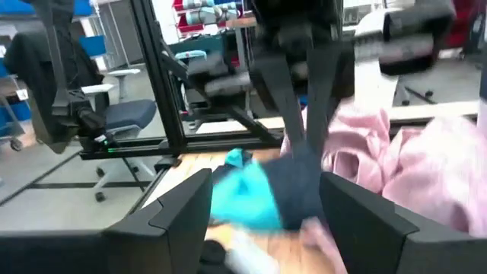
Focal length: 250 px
Operator: how far forward must the claw go to be level with the pale pink garment at (426, 167)
Measure in centimetres. Just the number.
Robot: 7.8
Operator: need to line the fingers up with the pale pink garment at (426, 167), which way, left or right?
Robot: right
